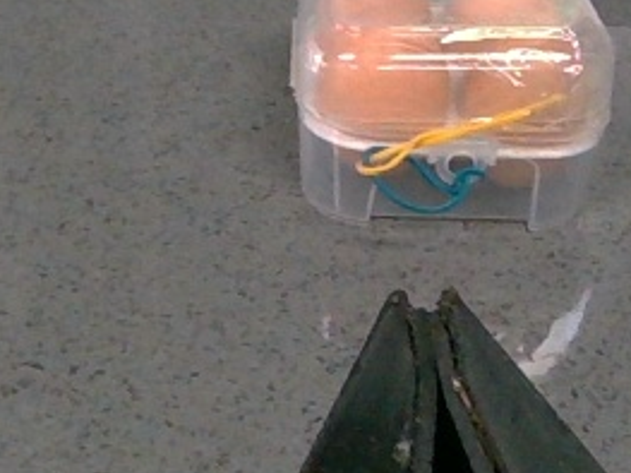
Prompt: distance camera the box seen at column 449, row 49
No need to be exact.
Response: The depth is 29 centimetres.

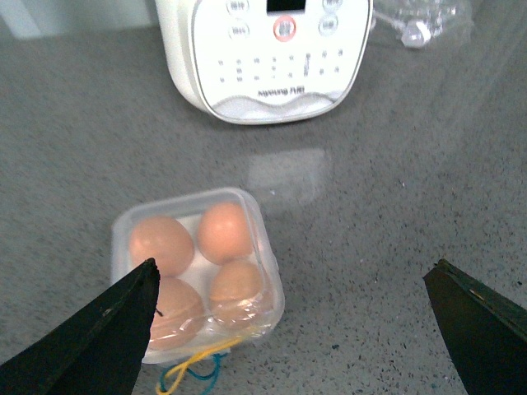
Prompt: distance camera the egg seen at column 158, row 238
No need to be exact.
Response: The depth is 20 centimetres.

